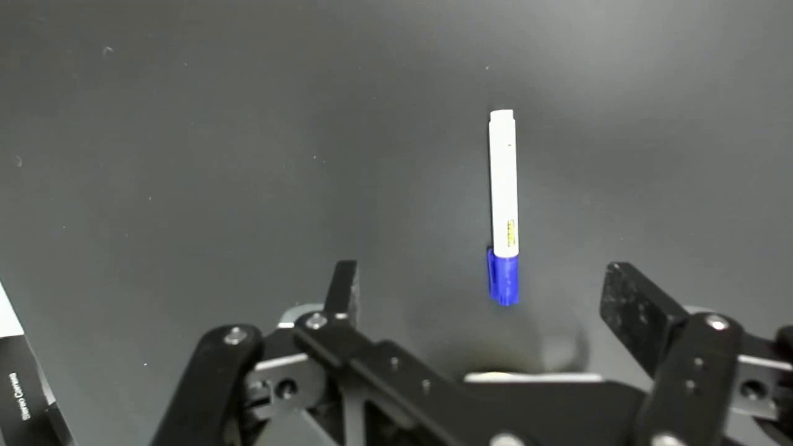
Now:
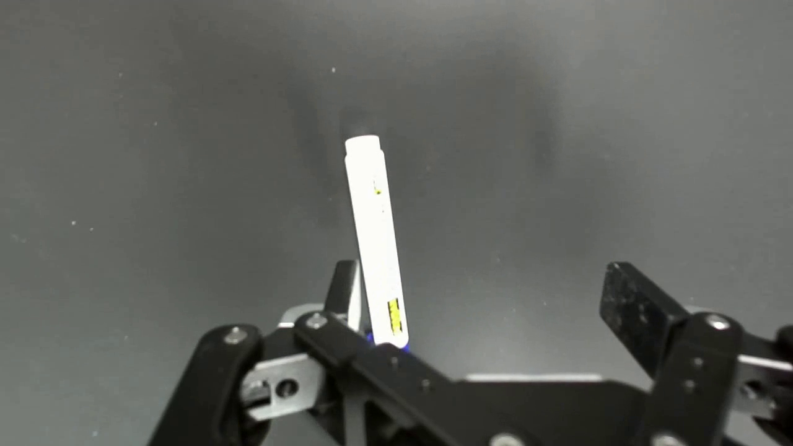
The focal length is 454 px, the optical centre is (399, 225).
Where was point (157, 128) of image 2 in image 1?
[374, 98]
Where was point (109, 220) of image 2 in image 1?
[335, 155]
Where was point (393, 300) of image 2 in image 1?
[512, 217]
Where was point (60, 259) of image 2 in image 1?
[301, 179]
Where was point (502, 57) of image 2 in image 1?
[603, 57]
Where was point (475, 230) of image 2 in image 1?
[574, 177]
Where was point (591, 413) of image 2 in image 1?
on the gripper
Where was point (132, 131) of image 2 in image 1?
[360, 99]
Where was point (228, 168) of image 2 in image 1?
[413, 125]
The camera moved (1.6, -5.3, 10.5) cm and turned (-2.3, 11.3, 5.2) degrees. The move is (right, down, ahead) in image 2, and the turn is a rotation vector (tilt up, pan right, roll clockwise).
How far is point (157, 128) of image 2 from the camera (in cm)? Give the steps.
Match in image 1: (374, 98)
Lens distortion: small
Corrected for the turn = (374, 98) rotated by (2.3, -11.3, -5.2) degrees = (268, 81)
Parallax in x = 268 − 157 = 111 px
Pixels from centre = 268 − 399 = -131 px
Depth = (focal length × move right − pixels from centre × move ahead) / parallax = (454 × 1.6 − (-131) × 10.5) / 111 = (726.4 − (-1375.5)) / 111 = 2101.9 / 111 = 18.9 cm
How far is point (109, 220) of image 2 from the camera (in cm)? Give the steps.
Match in image 1: (335, 155)
Lens distortion: small
Corrected for the turn = (335, 155) rotated by (2.3, -11.3, -5.2) degrees = (232, 143)
Parallax in x = 232 − 109 = 123 px
Pixels from centre = 232 − 399 = -167 px
Depth = (focal length × move right − pixels from centre × move ahead) / parallax = (454 × 1.6 − (-167) × 10.5) / 123 = (726.4 − (-1753.5)) / 123 = 2479.9 / 123 = 20.2 cm
